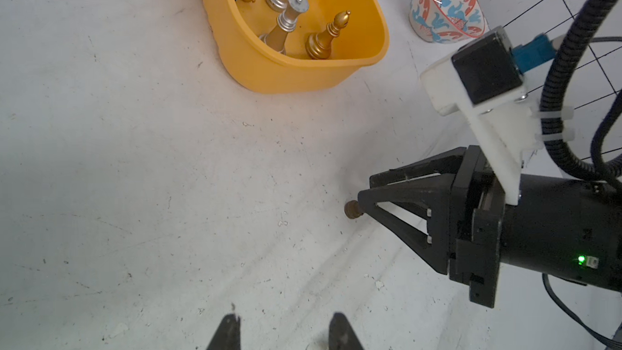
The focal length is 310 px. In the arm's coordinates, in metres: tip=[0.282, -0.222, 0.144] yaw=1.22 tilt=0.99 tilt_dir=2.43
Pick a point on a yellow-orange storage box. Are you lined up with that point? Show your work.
Yellow-orange storage box: pixel (280, 74)
Spot straight below the gripper: (182, 315)
Gap right in the image ≈ 0.045 m
Gap up in the image ≈ 0.159 m
Image right, in the arm's axes = (cos(yaw), sin(yaw)) = (cos(1.22), sin(1.22)) = (0.344, 0.939)
Image up, in the arm's axes = (-sin(yaw), cos(yaw)) = (-0.939, 0.344)
Move = gap right × image right + gap up × image up = 0.045 × (0.344, 0.939) + 0.159 × (-0.939, 0.344) = (-0.134, 0.097) m
Goal = tip + move = (0.282, -0.222) + (-0.134, 0.097) = (0.148, -0.125) m
Distance to move = √((-0.134)² + 0.097²) = 0.165 m
Lined up (within 0.02 m)? 0.165 ≥ 0.02, so no
